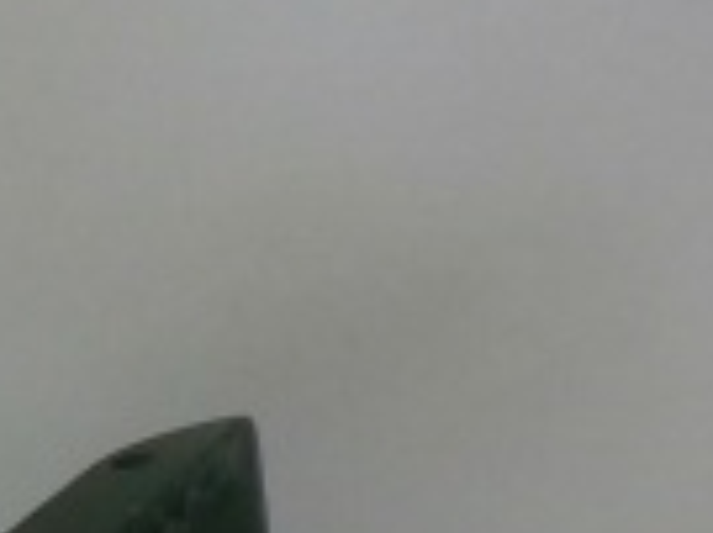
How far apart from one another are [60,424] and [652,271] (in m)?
0.096

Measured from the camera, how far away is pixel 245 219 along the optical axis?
21.1cm

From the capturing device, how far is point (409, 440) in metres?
0.175

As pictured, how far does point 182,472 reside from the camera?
8.8 cm

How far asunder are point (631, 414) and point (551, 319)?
0.023m

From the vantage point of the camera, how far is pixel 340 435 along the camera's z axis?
0.177 m

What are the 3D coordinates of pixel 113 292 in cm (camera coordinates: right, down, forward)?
(-3.7, 0.5, 20.1)

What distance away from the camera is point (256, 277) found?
201mm

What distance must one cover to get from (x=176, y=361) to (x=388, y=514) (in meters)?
0.044

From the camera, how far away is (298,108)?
23.0cm

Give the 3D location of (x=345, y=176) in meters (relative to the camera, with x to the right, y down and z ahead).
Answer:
(-0.001, -0.016, 0.216)

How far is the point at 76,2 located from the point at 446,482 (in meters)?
0.137

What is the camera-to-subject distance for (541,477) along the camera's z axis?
0.168 metres

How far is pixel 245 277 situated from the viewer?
201mm

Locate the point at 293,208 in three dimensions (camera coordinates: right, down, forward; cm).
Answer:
(-1.0, -1.0, 21.1)

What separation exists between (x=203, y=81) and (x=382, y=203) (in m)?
0.048

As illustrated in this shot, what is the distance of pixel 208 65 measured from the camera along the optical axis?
0.240 meters
